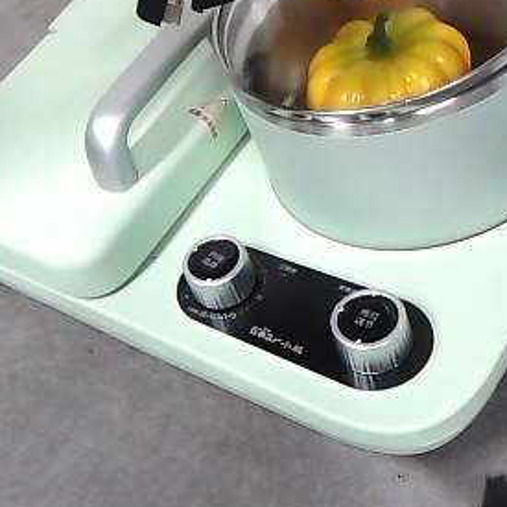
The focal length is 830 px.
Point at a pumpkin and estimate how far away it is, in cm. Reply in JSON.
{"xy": [388, 59], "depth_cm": 40.2}
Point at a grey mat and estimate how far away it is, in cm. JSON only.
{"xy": [35, 480], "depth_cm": 45.5}
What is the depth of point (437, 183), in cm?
36.4
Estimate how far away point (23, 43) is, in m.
0.726
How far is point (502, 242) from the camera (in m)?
0.387
